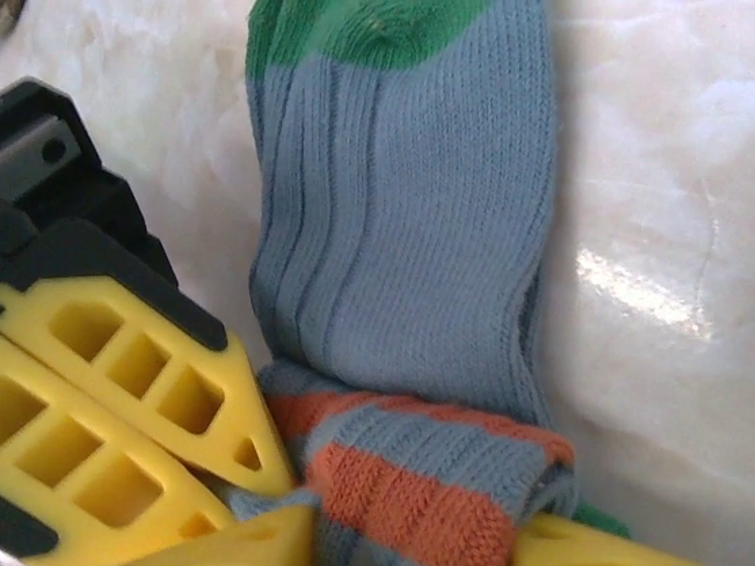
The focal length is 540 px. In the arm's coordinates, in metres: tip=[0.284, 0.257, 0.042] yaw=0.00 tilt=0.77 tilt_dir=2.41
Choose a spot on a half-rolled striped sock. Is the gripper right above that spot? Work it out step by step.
Half-rolled striped sock: at (400, 257)
Where the gripper would land: (403, 531)
Offset right in the picture ≈ -0.012 m
Offset up in the picture ≈ 0.052 m
Picture right, in the arm's axes = (cos(yaw), sin(yaw)) = (cos(0.00), sin(0.00)) = (1.000, 0.000)
Picture up, in the arm's axes = (-sin(yaw), cos(yaw)) = (0.000, 1.000)
Move = offset right * picture right + offset up * picture up = -0.012 * (1.000, 0.000) + 0.052 * (0.000, 1.000) = (-0.012, 0.052) m
Goal = tip + move = (0.284, 0.257) + (-0.012, 0.052) = (0.272, 0.309) m
Length of the move = sqrt((-0.012)^2 + 0.052^2) = 0.053 m
Lined up (within 0.02 m)? 0.053 >= 0.02, so no
